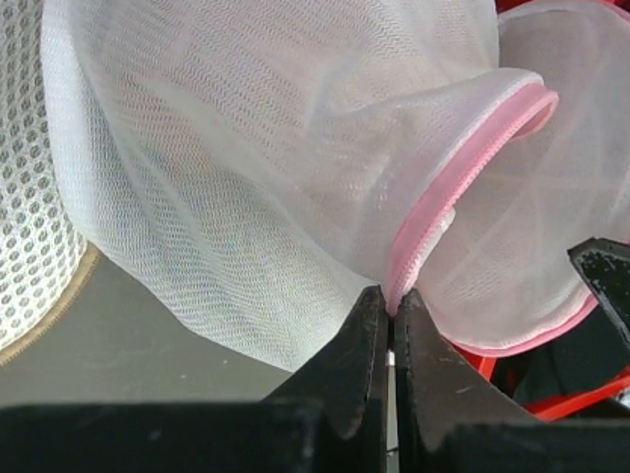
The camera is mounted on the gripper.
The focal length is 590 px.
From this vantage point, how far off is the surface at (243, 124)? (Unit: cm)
15.1
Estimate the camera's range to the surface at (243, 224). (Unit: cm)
16.1
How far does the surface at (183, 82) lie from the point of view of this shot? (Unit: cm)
15.2
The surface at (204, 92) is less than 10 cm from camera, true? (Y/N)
N
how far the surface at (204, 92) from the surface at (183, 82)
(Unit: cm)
0.6
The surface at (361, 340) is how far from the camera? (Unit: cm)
10.6
